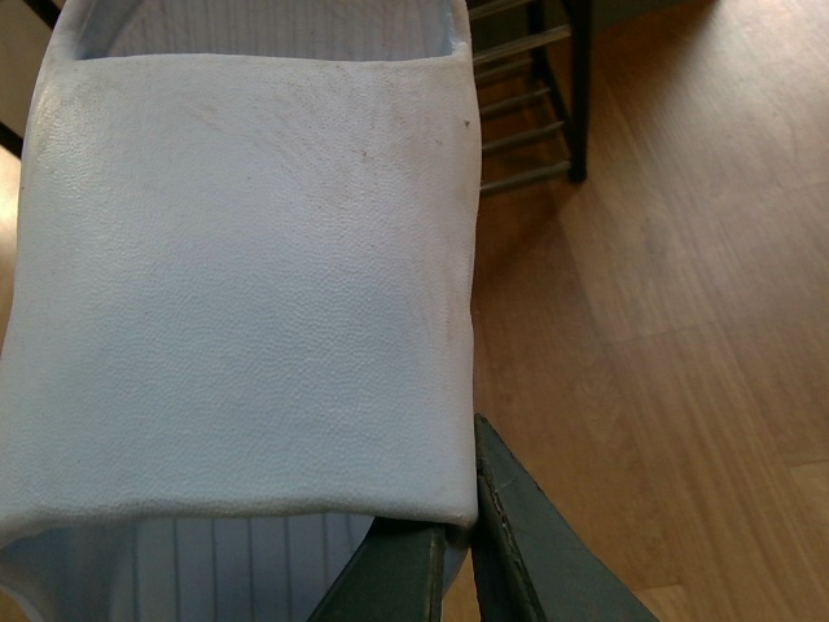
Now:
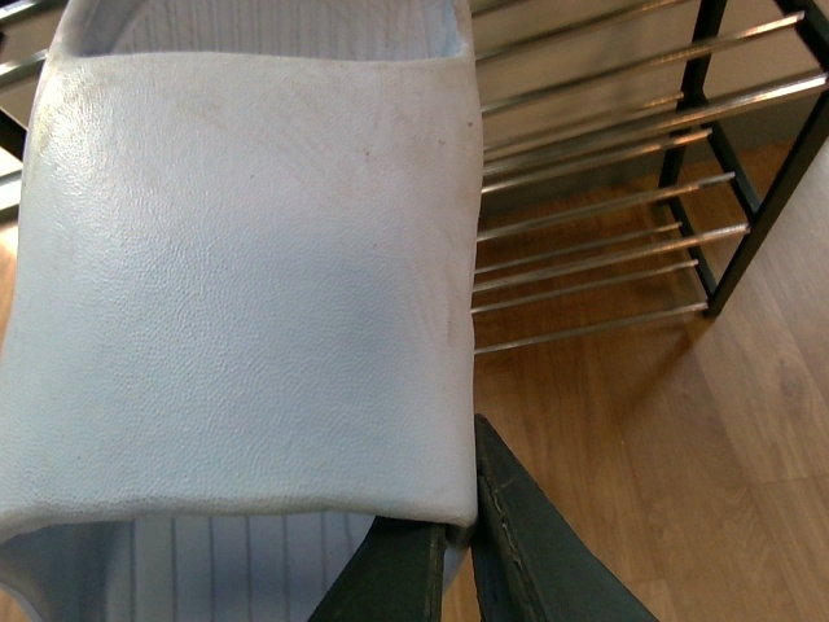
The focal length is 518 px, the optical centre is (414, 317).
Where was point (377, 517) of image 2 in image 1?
on the gripper
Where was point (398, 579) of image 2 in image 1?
on the gripper
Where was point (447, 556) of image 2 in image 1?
on the gripper
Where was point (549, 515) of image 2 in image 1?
on the gripper
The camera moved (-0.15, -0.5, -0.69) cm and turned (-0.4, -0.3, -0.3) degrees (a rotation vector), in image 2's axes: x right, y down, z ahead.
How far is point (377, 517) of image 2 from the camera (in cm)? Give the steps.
Match in image 1: it moves with the camera, so can't triangulate
Estimated depth ≈ 6.7 cm
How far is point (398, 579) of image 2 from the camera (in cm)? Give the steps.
Match in image 1: it moves with the camera, so can't triangulate
Estimated depth ≈ 5.9 cm
